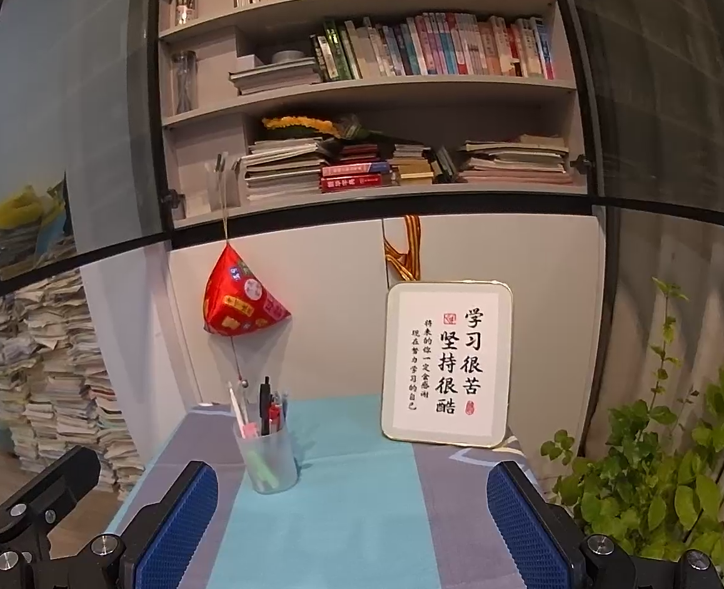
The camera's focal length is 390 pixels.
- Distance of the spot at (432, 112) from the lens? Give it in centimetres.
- 101 cm
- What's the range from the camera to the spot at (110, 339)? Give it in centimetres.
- 85 cm
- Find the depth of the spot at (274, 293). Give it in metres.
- 0.87 m
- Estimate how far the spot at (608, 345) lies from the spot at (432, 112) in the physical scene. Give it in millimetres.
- 800 mm
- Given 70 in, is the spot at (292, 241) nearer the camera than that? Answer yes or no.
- yes
